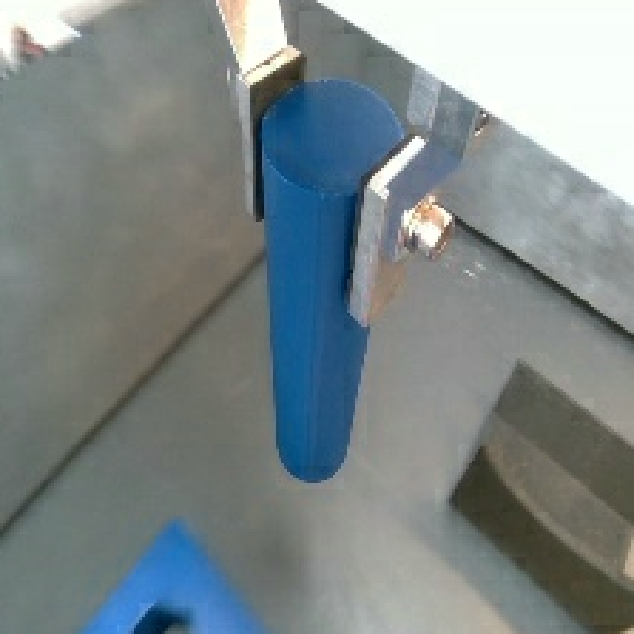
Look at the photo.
1. Is the spot at pixel <55, 174> more in the foreground than the spot at pixel <180, 297>?
A: Yes B: No
A: Yes
2. Identify whichever of the spot at pixel <581, 373> and the spot at pixel <24, 140> lies farther from the camera.
A: the spot at pixel <581, 373> B: the spot at pixel <24, 140>
A: the spot at pixel <581, 373>
3. What's the 3D distance the spot at pixel <194, 66> to the spot at pixel <55, 174>?
A: 0.095 m B: 0.150 m
B: 0.150 m
